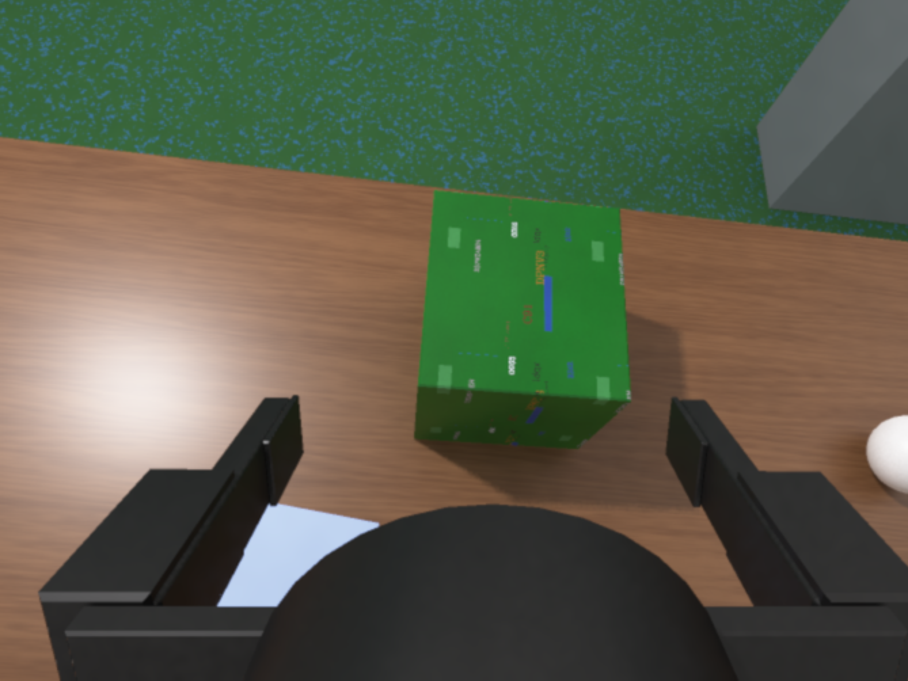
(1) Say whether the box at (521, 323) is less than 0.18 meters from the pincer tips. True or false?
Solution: True.
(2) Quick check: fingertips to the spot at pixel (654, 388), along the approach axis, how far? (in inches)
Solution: About 6.5 inches.
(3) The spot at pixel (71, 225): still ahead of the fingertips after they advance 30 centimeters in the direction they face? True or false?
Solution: False.
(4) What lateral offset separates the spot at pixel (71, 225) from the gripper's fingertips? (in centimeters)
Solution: Left 22.5 centimeters.
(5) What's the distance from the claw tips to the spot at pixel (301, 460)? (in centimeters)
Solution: About 17.0 centimeters.
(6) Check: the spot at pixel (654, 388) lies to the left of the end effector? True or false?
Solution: False.
